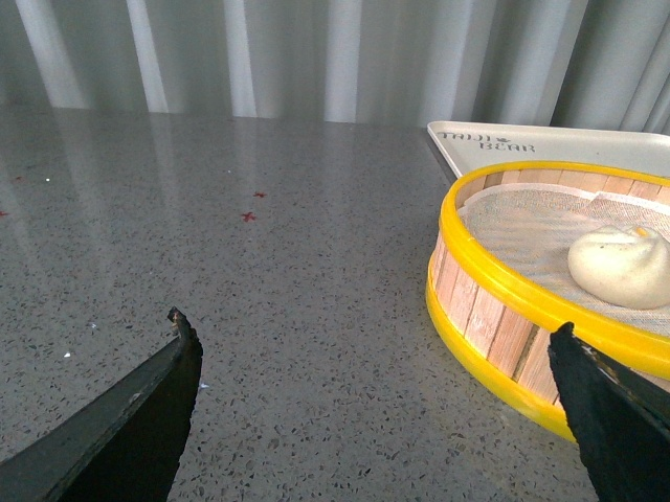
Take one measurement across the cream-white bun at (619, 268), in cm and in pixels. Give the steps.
Real size ~ 4.5 cm
Endpoints: (619, 229), (619, 304)
Size in pixels = 304 - 229 = 75 px
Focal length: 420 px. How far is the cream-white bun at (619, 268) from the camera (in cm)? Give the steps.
Depth = focal length * real size / size in pixels = 420 * 4.5 / 75 = 25.2 cm
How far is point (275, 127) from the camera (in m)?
0.641
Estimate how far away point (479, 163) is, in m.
0.537
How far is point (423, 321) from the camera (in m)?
0.266
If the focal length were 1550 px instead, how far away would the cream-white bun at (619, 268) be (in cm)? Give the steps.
Depth = focal length * real size / size in pixels = 1550 * 4.5 / 75 = 93.0 cm
